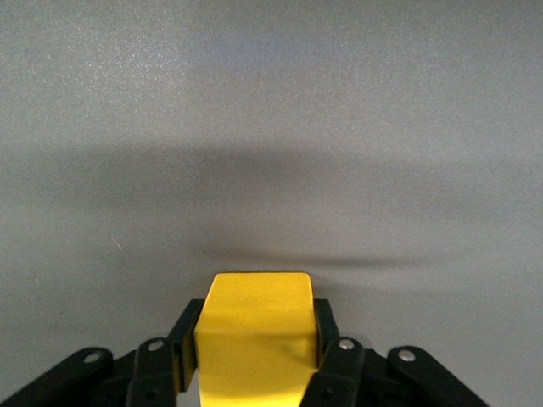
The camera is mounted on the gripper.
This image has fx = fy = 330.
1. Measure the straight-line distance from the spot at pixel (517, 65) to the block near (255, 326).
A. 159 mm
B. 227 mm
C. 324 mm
A
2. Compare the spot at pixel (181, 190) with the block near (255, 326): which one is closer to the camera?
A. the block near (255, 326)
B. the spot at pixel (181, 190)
A
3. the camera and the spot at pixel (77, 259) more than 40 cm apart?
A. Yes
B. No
B
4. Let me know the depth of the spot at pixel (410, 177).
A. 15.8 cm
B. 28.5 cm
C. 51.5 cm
A
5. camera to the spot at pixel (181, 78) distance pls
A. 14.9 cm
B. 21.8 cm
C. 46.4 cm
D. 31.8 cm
A
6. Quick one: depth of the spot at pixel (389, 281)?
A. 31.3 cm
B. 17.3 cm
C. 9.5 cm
B
